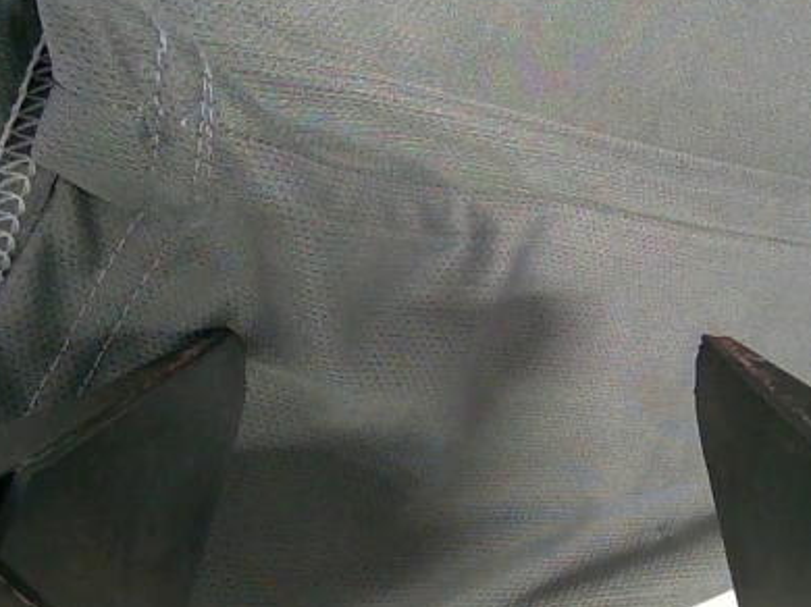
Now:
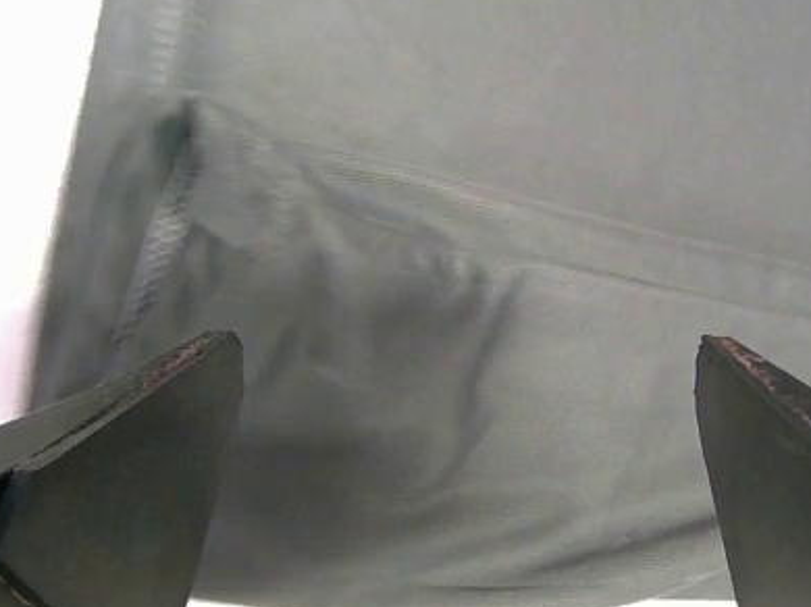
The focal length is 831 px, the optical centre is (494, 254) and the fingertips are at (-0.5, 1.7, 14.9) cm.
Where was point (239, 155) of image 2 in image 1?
[123, 64]
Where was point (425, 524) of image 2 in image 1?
[422, 546]
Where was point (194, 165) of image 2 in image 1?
[46, 78]
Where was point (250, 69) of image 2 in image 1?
out of view
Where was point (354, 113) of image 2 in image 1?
out of view
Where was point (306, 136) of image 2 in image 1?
[215, 28]
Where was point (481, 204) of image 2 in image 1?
[481, 131]
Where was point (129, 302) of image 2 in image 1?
out of view
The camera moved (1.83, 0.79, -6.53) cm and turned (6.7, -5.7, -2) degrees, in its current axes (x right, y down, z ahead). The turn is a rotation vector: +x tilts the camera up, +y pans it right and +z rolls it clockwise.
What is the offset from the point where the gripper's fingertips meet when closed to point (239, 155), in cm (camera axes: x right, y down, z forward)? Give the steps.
Same point in image 1: (123, 64)
Lens distortion: small
Without the rotation = (123, 64) rotated by (-6.7, 5.7, 2) degrees = (229, 159)
Parallax in x = 229 - 239 = -10 px
Pixels from centre = 229 - 494 = -265 px
Depth = (focal length × move right - pixels from centre × move ahead) / parallax = (831 × 1.83 - (-265) × (-6.53)) / (-10) = (1520.73 - 1730.45) / (-10) = -209.72 / (-10) = 21.0 cm
Right of the camera = (x - centre x) × depth / focal length = (239 - 494) × 21.0 / 831 = -6.4 cm
Down from the camera = (y - centre y) × depth / focal length = (155 - 254) × 21.0 / 831 = -2.5 cm
Offset = (right, down, depth) - fingertips = (-6.4, -2.5, 21.0) - (-0.5, 1.7, 14.9) = (-5.9, -4.2, 6.1) cm
Between the fingers? no
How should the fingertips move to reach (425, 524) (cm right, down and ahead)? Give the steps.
Same point in image 1: (422, 546)
Lens distortion: small
Without the rotation = (422, 546) rotated by (-6.7, 5.7, 2) degrees = (491, 657)
Parallax in y = 657 - 524 = 133 px
Pixels from centre = 657 - 254 = 403 px
Depth = (focal length × move down - pixels from centre × move ahead) / parallax = (831 × 0.79 - 403 × (-6.53)) / 133 = (656.49 - (-2631.59)) / 133 = 3288.08 / 133 = 24.7 cm
Right of the camera = (x - centre x) × depth / focal length = (425 - 494) × 24.7 / 831 = -2.1 cm
Down from the camera = (y - centre y) × depth / focal length = (524 - 254) × 24.7 / 831 = 8.0 cm
Offset = (right, down, depth) - fingertips = (-2.1, 8.0, 24.7) - (-0.5, 1.7, 14.9) = (-1.6, 6.3, 9.8) cm
Between the fingers? no
